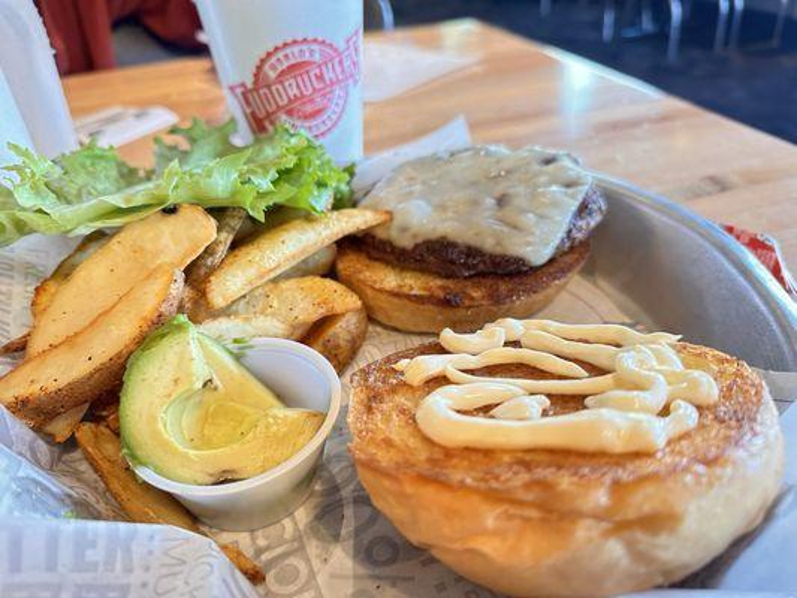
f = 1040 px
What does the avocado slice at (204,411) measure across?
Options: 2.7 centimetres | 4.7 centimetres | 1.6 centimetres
4.7 centimetres
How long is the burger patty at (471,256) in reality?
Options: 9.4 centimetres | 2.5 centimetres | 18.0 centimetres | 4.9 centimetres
9.4 centimetres
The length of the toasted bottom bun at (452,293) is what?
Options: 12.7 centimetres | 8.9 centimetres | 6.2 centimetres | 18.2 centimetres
8.9 centimetres
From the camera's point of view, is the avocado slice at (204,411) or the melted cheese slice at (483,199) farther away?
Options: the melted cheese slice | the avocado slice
the melted cheese slice
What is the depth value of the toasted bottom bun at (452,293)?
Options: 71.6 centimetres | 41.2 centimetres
41.2 centimetres
